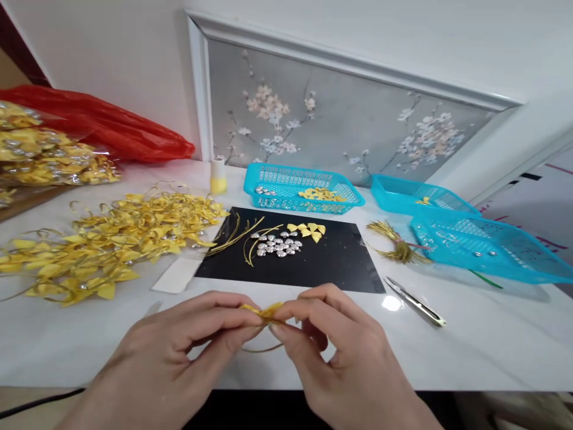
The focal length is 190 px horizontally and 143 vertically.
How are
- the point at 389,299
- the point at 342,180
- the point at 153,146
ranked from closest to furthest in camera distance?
the point at 389,299 < the point at 153,146 < the point at 342,180

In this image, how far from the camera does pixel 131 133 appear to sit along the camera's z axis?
1.354 ft

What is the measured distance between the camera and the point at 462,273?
37.7 cm

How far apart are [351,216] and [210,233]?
1.100 feet

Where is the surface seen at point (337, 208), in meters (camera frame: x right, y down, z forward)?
(0.131, -0.023, 0.489)

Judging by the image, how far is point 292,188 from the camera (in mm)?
543

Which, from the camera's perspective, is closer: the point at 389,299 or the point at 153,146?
the point at 389,299

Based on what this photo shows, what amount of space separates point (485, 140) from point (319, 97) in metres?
0.50

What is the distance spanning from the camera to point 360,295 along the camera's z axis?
11.56 inches

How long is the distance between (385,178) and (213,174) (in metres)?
0.53

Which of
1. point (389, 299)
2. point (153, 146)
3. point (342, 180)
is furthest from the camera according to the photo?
point (342, 180)

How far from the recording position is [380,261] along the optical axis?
1.182 ft

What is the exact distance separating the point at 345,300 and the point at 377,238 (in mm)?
303

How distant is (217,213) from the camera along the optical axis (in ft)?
1.26

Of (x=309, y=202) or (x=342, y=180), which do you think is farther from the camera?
(x=342, y=180)

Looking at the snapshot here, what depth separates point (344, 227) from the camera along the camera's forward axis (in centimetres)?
43.9

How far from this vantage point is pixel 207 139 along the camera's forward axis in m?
0.55

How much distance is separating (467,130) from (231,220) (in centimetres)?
69.6

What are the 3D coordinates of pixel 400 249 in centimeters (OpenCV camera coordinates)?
(23.7, 9.4, 39.1)

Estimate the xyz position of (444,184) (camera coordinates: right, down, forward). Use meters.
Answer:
(0.552, -0.144, 0.658)

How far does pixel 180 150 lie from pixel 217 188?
0.638 feet

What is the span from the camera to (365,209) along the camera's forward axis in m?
0.54
